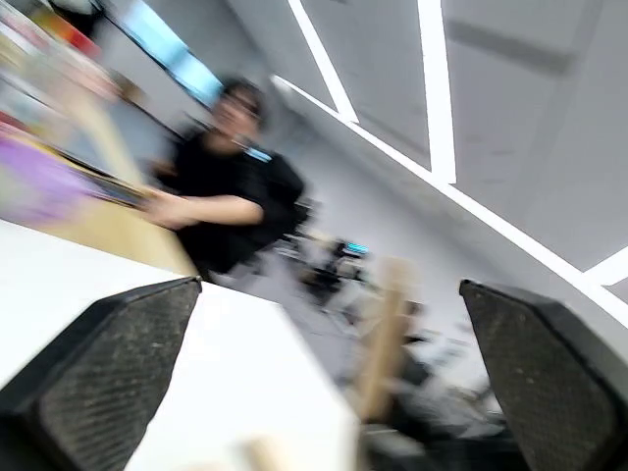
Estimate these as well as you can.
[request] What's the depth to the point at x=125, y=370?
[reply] It's roughly 0.058 m from the lens.
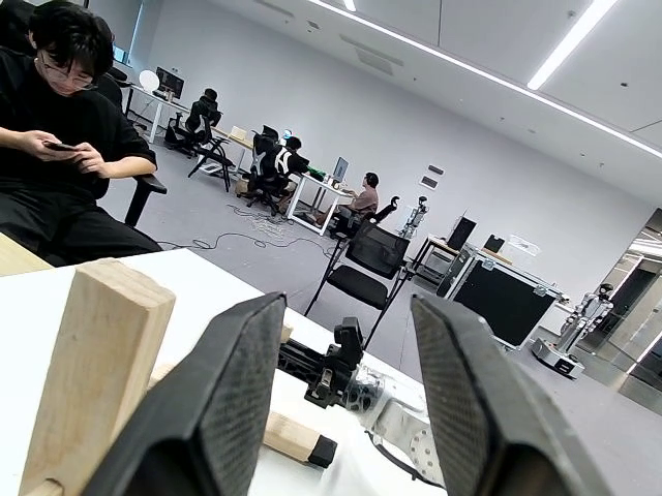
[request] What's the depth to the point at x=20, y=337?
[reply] It's roughly 0.355 m from the lens.
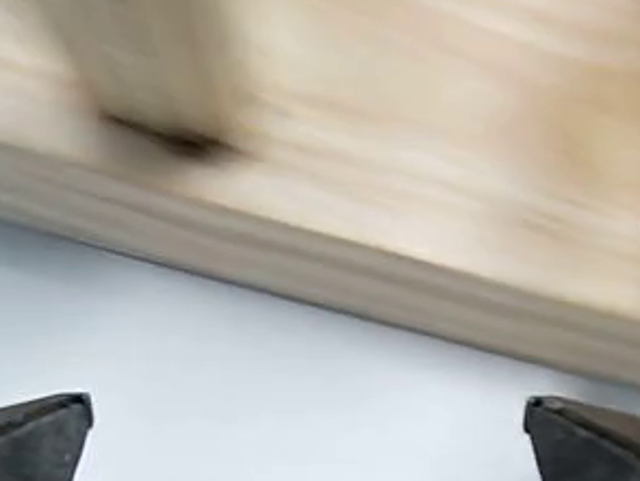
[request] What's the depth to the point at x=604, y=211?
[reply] It's roughly 0.160 m from the lens.
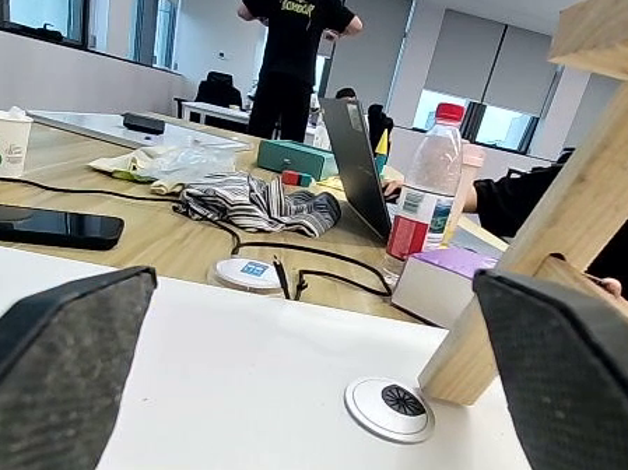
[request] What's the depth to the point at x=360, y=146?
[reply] It's roughly 0.700 m from the lens.
